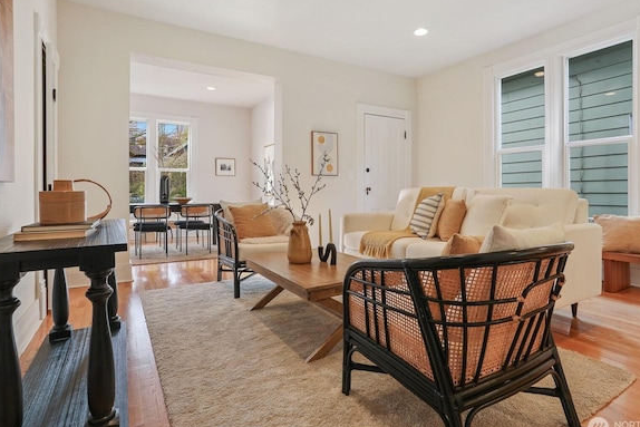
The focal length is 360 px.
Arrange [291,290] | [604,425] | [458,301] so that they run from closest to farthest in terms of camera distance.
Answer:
[458,301], [604,425], [291,290]

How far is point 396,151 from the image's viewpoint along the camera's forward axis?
223 inches

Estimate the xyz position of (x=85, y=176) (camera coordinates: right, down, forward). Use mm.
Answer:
(-2296, -363, 3646)

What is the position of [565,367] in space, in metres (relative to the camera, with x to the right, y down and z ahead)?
(1.23, 0.77, 1.79)

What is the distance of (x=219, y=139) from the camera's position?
25.6 ft

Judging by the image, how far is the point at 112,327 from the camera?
91.2 inches

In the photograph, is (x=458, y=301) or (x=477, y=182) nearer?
(x=458, y=301)

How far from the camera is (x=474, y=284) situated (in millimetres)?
1060

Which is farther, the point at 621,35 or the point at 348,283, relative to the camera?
the point at 621,35

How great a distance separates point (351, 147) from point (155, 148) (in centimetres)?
419

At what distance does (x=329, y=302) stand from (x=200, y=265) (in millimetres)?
2836

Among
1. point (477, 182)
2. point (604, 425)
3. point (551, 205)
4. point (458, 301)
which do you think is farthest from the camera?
point (477, 182)

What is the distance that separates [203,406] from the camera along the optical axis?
1.53m

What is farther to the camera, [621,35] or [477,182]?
[477,182]

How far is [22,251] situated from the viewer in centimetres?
121

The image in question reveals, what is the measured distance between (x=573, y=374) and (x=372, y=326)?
112cm

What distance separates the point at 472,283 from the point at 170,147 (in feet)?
24.3

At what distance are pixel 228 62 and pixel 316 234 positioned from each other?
2.45m

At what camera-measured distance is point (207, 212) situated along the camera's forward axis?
242 inches

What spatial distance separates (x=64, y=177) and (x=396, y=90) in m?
4.49

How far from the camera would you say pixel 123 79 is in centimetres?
376

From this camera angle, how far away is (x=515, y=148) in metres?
4.48

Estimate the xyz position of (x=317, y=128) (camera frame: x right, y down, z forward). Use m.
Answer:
(-0.03, -1.17, 4.98)
